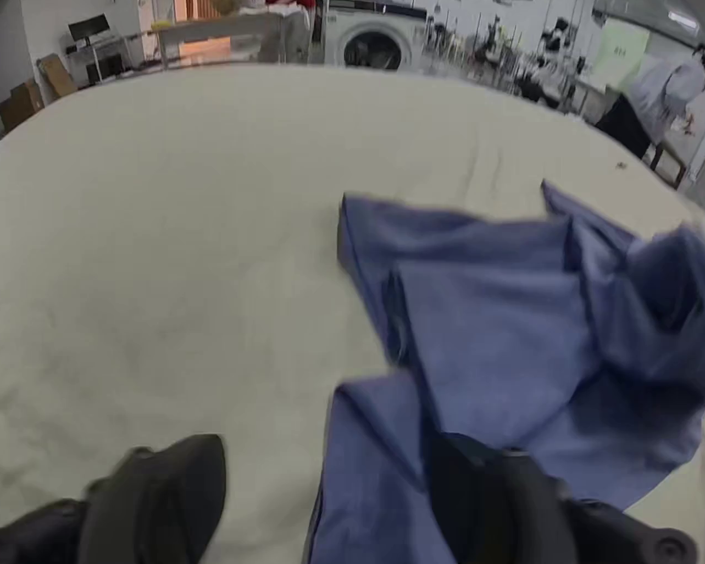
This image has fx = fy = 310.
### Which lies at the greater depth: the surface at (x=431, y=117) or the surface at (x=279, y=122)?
The surface at (x=431, y=117).

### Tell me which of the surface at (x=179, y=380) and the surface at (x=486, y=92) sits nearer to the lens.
The surface at (x=179, y=380).

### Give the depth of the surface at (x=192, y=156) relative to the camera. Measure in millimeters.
~288 mm.

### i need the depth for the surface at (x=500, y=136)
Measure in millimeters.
~436 mm.

